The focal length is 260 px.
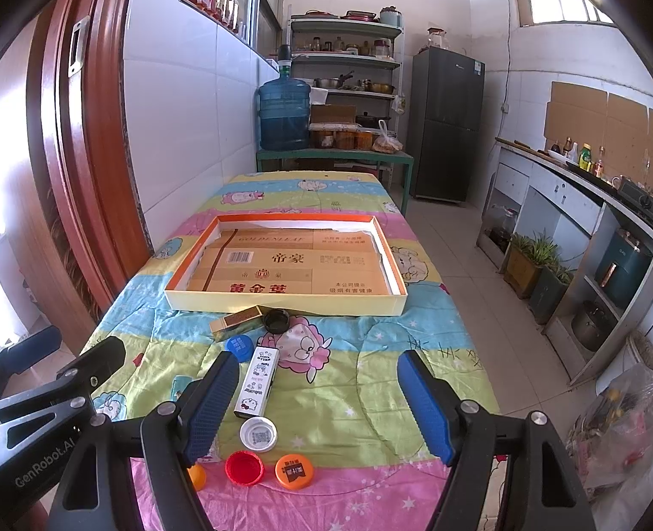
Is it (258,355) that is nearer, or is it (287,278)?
(258,355)

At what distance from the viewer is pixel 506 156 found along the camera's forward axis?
1.175 meters

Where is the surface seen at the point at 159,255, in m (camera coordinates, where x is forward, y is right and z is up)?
(0.405, -0.300, 0.023)

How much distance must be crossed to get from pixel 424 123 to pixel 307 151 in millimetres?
1287

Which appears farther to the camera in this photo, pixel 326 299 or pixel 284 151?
pixel 284 151

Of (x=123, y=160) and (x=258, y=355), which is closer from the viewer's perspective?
(x=258, y=355)

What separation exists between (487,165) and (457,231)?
35.21 inches

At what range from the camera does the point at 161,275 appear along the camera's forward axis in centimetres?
35.6

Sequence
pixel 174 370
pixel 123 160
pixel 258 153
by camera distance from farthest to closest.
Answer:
pixel 258 153, pixel 123 160, pixel 174 370

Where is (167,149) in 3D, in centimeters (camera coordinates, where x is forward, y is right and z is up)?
(43.8, -32.9, 25.1)

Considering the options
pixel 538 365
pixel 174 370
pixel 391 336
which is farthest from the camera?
pixel 538 365

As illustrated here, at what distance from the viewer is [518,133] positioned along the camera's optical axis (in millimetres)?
1520

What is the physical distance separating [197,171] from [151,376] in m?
0.548

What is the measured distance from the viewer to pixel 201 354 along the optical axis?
0.815 feet

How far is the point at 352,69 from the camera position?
1.983 m

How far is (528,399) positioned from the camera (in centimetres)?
66.3

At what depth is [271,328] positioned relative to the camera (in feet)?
0.898

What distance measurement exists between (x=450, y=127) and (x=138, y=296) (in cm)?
241.4

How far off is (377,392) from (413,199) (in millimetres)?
2298

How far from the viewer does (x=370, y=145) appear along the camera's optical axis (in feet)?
4.204

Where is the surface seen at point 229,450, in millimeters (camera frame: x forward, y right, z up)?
(165, -80, -151)

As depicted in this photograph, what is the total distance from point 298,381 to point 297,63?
8.761 ft

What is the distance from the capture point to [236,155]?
915 millimetres
